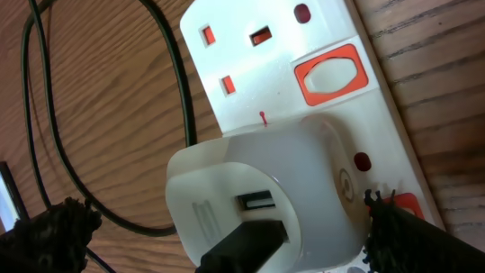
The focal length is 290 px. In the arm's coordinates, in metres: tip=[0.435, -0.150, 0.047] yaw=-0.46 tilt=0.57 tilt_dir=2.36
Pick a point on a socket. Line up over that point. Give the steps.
Socket: pixel (264, 3)
Spot straight below the gripper: (232, 216)
Gap right in the image ≈ -0.005 m (measured parallel to the ground, though from here the point appears right of the landing spot)
Gap up in the image ≈ 0.068 m
Image right, in the arm's axes = (cos(yaw), sin(yaw)) = (cos(-0.46), sin(-0.46)) = (0.896, -0.444)
Image up, in the arm's axes = (-sin(yaw), cos(yaw)) = (0.444, 0.896)
Move = gap right * image right + gap up * image up = -0.005 * (0.896, -0.444) + 0.068 * (0.444, 0.896) = (0.026, 0.063) m
Target = tip + move = (0.435, -0.150) + (0.026, 0.063) = (0.461, -0.087) m
Length of the move = sqrt(0.026^2 + 0.063^2) = 0.068 m
Already lined up (within 0.02 m)? 0.068 >= 0.02, so no
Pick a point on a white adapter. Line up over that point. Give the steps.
White adapter: pixel (253, 173)
Spot straight below the gripper: (232, 216)
Gap right in the image ≈ 0.009 m
Gap up in the image ≈ 0.019 m
Image right, in the arm's axes = (cos(yaw), sin(yaw)) = (cos(-0.46), sin(-0.46)) = (0.896, -0.444)
Image up, in the arm's axes = (-sin(yaw), cos(yaw)) = (0.444, 0.896)
Move = gap right * image right + gap up * image up = 0.009 * (0.896, -0.444) + 0.019 * (0.444, 0.896) = (0.017, 0.013) m
Target = tip + move = (0.435, -0.150) + (0.017, 0.013) = (0.452, -0.137) m
Length of the move = sqrt(0.017^2 + 0.013^2) = 0.021 m
Already lined up (within 0.02 m)? 0.021 >= 0.02, so no
